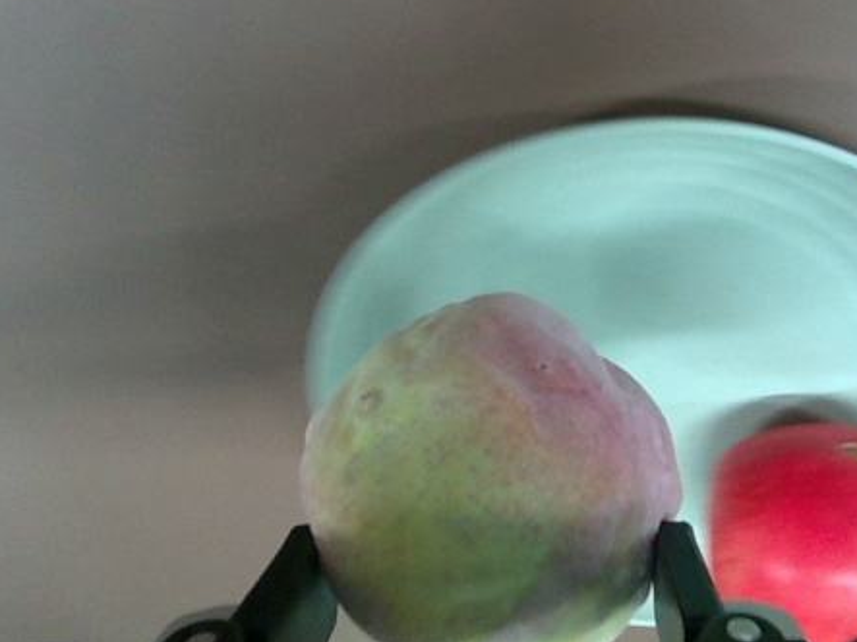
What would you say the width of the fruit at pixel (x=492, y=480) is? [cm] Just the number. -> 7.4
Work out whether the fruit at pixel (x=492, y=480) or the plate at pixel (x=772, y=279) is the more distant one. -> plate
